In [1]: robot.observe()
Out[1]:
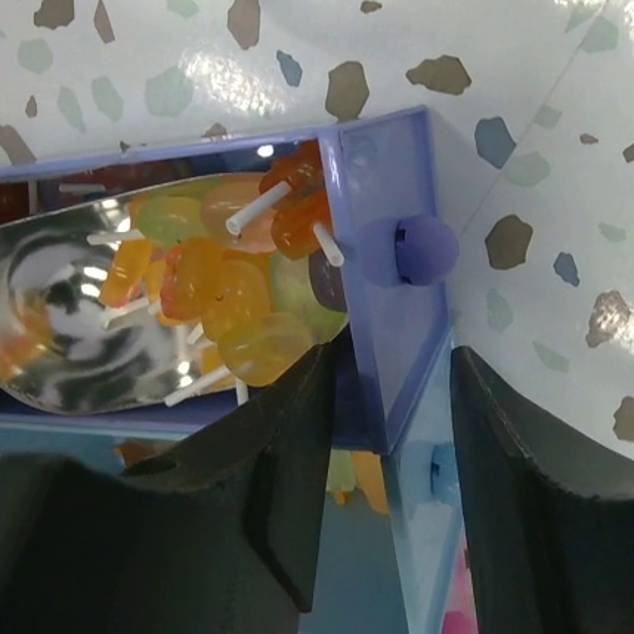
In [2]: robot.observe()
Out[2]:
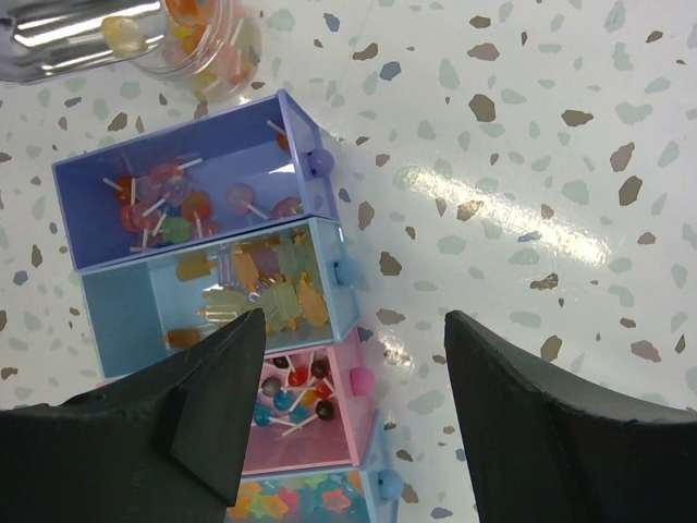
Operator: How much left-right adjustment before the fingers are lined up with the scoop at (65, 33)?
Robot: left by 16.4 centimetres
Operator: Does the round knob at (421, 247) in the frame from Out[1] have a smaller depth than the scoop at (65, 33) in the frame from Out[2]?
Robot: yes
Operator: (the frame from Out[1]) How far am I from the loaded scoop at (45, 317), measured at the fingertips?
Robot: around 10.1 centimetres
